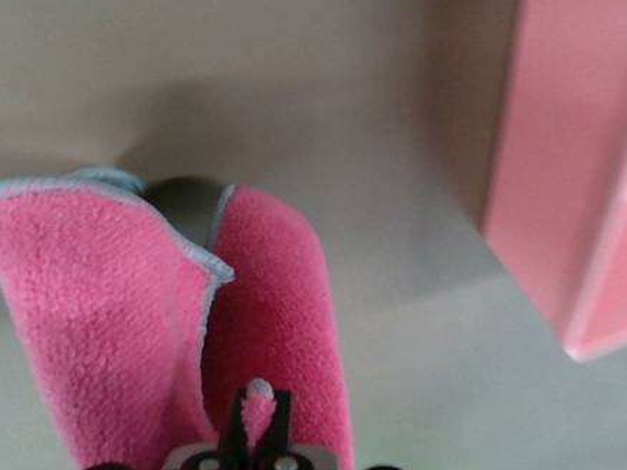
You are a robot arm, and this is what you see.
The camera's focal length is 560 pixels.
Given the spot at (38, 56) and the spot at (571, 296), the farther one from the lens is the spot at (571, 296).
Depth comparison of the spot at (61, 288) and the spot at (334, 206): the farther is the spot at (334, 206).
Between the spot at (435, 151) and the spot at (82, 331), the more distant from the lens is the spot at (435, 151).
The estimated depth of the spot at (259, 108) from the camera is 27.6 centimeters.
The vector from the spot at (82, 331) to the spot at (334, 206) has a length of 19.8 centimeters.
